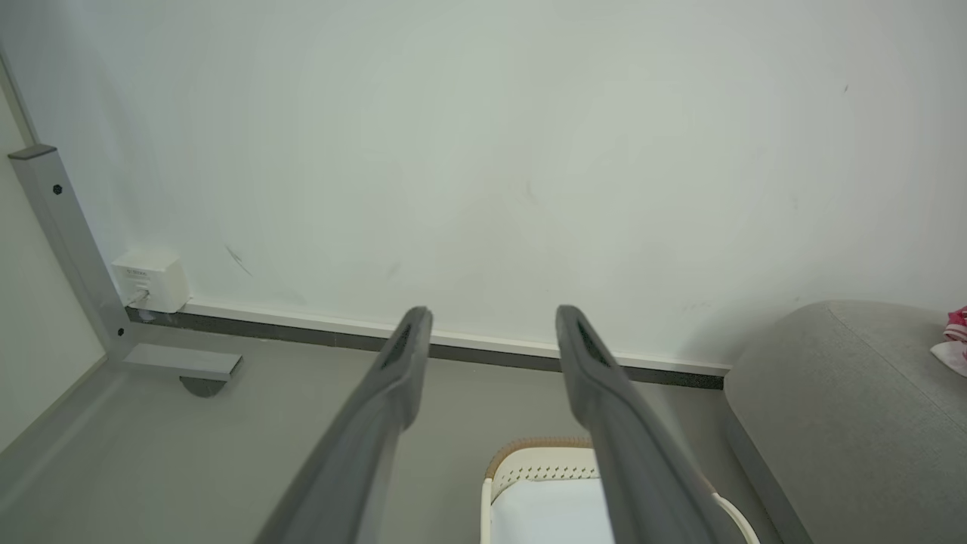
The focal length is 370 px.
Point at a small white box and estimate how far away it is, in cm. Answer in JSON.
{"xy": [149, 270], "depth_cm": 59.3}
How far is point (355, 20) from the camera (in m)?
0.448
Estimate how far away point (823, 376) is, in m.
0.490
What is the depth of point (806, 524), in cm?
47.3
